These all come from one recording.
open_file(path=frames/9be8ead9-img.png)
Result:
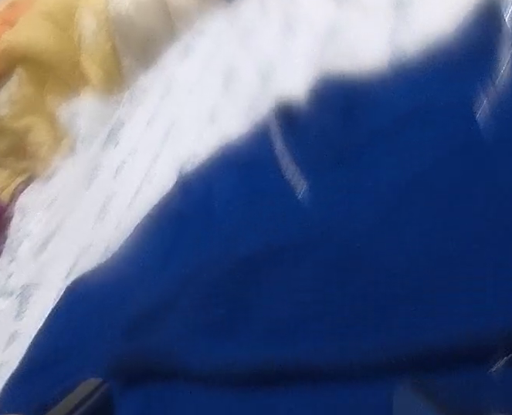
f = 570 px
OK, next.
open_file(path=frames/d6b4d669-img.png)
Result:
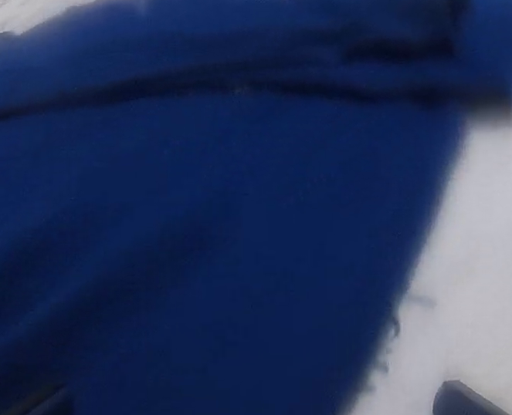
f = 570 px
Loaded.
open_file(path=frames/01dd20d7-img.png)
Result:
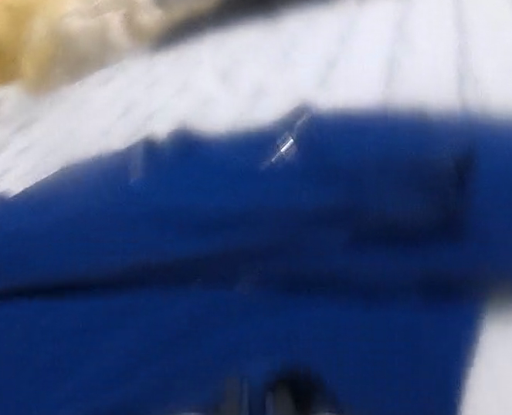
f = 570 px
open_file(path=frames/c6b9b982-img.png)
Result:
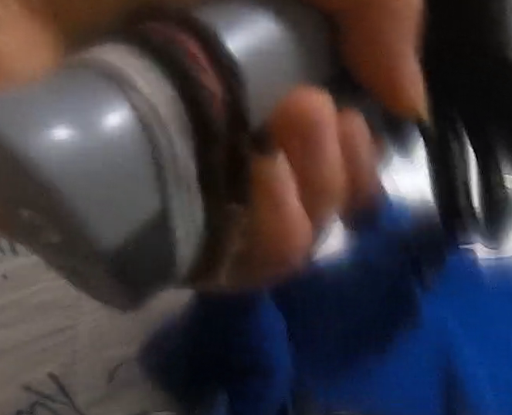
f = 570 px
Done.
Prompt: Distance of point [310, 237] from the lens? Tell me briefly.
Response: 115 mm from the camera.

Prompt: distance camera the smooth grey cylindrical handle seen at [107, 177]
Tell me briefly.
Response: Maybe 87 mm.

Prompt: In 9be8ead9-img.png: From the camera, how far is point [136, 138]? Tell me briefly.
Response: About 617 mm.

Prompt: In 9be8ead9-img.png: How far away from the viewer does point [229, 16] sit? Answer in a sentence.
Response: It's roughly 688 mm from the lens.

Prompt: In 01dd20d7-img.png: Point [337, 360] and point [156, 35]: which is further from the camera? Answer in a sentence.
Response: Point [156, 35] is the farther one.

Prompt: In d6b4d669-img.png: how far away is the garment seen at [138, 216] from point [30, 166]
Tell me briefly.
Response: Estimated: 107 mm.

